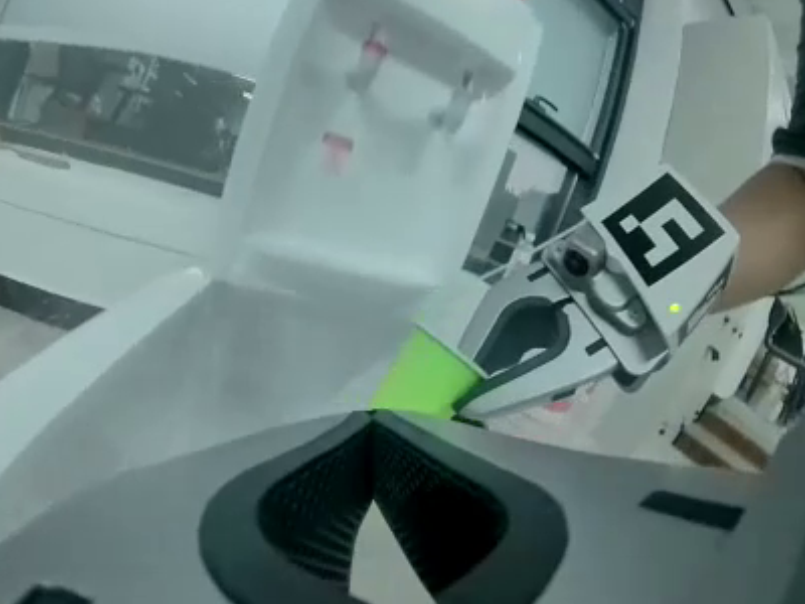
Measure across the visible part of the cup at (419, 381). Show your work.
Physical span ≈ 5.0 cm
Edge pixels: (391, 364), (454, 404)
Span in the image = √((454 − 391)² + (404 − 364)²) = 75 px
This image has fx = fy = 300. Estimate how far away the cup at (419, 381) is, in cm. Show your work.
Distance = focal length × physical span ÷ span in the image = 300 × 5.0 ÷ 75 = 20.0 cm
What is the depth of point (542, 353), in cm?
17.8
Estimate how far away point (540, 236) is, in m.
1.299
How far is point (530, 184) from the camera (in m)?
1.215
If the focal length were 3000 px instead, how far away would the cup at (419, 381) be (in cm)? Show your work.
Distance = focal length × physical span ÷ span in the image = 3000 × 5.0 ÷ 75 = 200.0 cm
